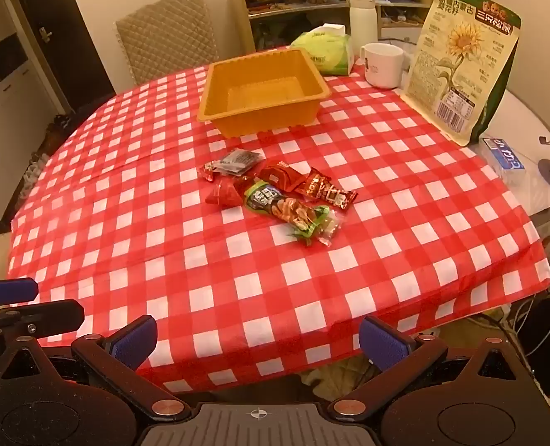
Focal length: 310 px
### What is the depth value of the white mug @ (381, 65)?
0.541 m.

### Distance of the white flask @ (363, 19) from the lens?
0.613 m.

### Report the point-to-point distance between pixel (250, 294) and the empty orange plastic tray @ (262, 89).
0.481 m.

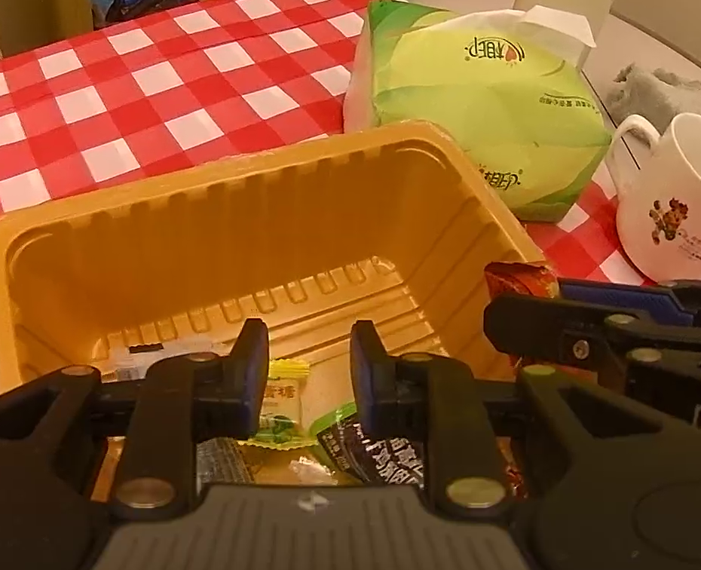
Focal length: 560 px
### What is the depth value of the orange plastic tray @ (206, 231)?
0.231 m.

### Distance of the dark packet @ (387, 454) from the lens?
0.217 m.

### Report the point-to-point distance between pixel (555, 440) and the orange plastic tray @ (206, 231).
0.185 m.

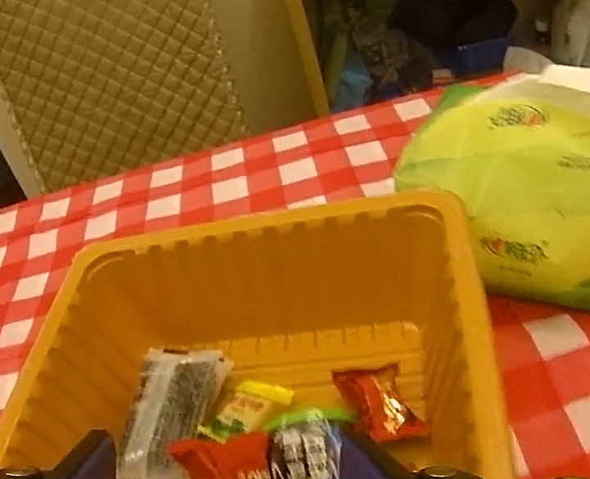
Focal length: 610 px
### What is the depth value of the tray @ (271, 247)?
0.322 m.

### Distance of pixel (282, 287) from the lens?
0.330 m.

### Report the point-to-point distance between the tray @ (271, 247) and pixel (448, 93).
0.146 m.

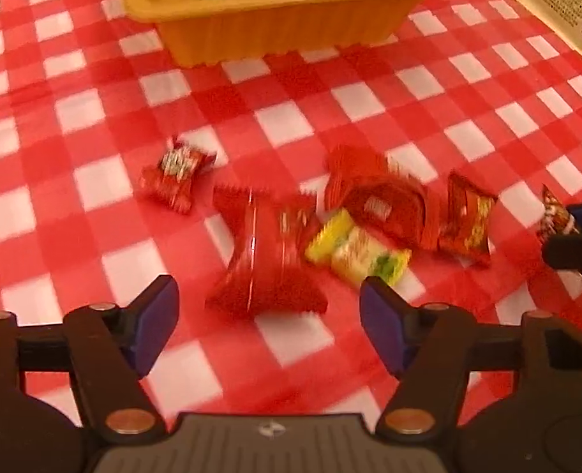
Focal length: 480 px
### What is the depth value of the orange tray @ (283, 34)?
0.284 m.

### Distance of the small red candy @ (177, 173) from the lens?
0.232 m.

### Report the point-to-point distance between pixel (332, 279) and the orange tray @ (283, 34).
0.160 m.

